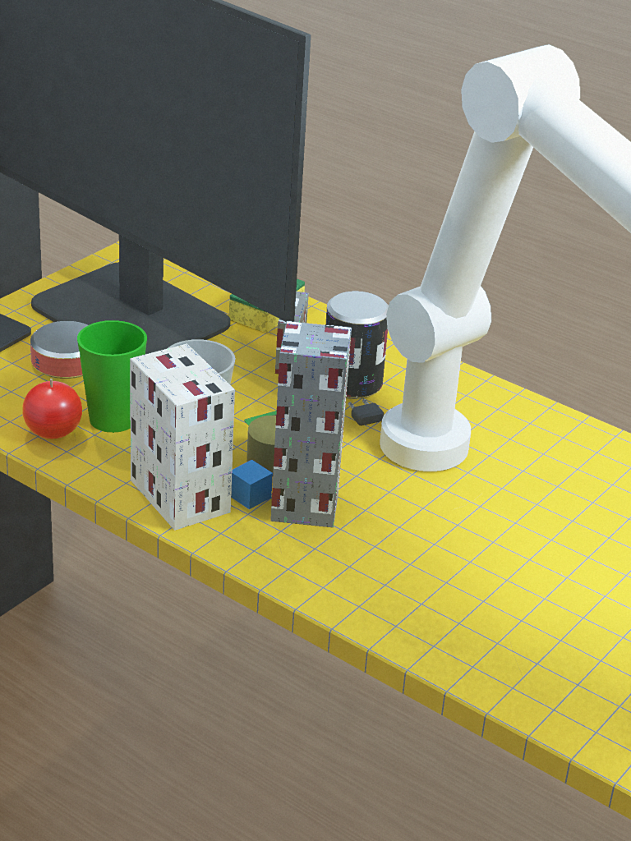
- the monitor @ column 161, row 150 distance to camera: 1.91 metres
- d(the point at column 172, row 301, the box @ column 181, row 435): 0.48 metres
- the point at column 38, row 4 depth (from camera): 1.97 metres
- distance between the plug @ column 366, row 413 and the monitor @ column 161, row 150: 0.39 metres
